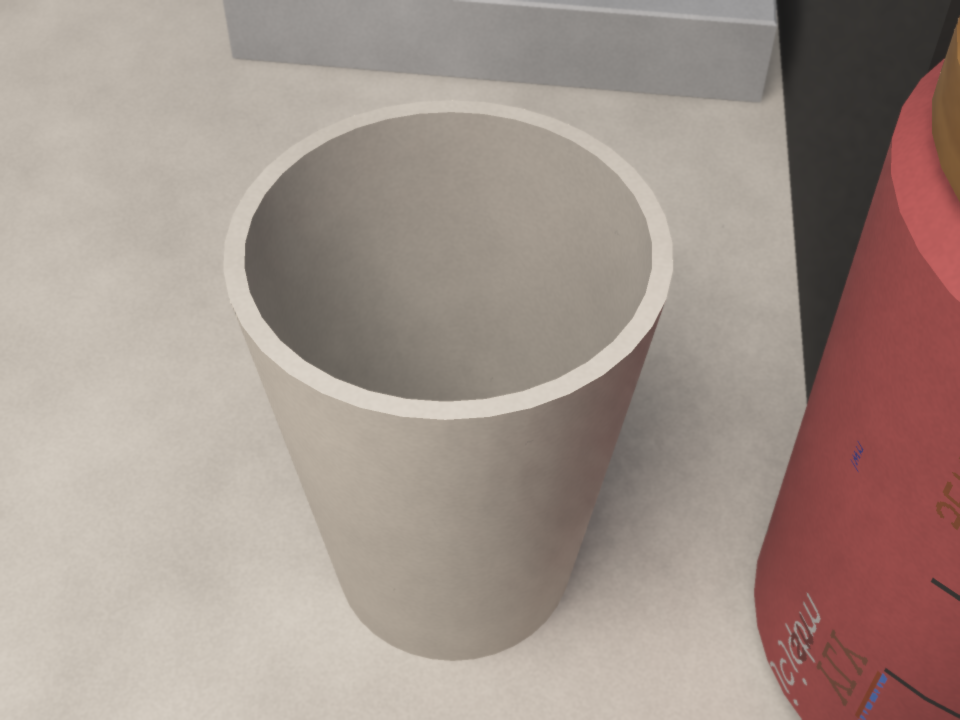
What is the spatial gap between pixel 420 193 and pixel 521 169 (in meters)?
0.02

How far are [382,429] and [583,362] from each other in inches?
2.45

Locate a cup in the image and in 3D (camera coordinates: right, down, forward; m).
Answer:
(447, 310), at (-0.006, -0.009, 0.238)

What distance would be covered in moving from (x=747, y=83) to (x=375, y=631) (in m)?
0.18

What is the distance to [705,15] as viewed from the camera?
0.33m

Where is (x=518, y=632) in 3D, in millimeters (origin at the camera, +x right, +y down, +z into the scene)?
(7, 50, 238)

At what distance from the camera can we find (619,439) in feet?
0.90

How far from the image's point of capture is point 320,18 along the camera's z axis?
1.126 feet

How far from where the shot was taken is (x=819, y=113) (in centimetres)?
29.4

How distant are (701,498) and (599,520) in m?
0.02

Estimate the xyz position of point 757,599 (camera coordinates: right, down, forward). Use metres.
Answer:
(0.051, 0.044, 0.240)

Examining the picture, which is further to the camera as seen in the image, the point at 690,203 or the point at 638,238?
the point at 690,203

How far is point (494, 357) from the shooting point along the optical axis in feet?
0.80

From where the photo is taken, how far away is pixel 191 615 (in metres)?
0.25

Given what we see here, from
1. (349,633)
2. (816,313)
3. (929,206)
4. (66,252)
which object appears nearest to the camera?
(929,206)

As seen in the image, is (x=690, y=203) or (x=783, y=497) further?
(x=690, y=203)

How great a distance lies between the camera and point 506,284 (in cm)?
23.2

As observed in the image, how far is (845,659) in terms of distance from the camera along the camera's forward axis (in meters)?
0.21
